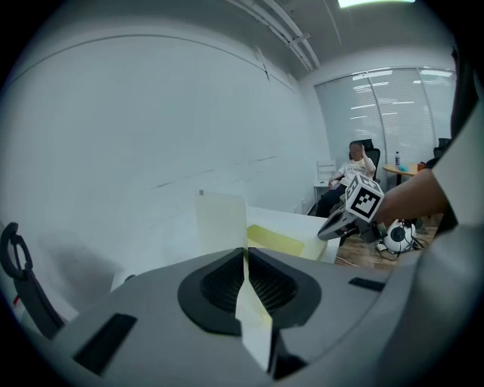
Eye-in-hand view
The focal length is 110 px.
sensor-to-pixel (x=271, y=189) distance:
103.3 centimeters
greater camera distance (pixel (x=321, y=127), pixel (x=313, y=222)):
Pixel (x=321, y=127)
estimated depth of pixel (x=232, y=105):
72.1 centimeters
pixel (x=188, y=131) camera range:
54.4 centimeters
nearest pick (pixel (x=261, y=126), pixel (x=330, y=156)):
Pixel (x=261, y=126)
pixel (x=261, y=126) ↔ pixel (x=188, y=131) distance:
64.8 centimeters
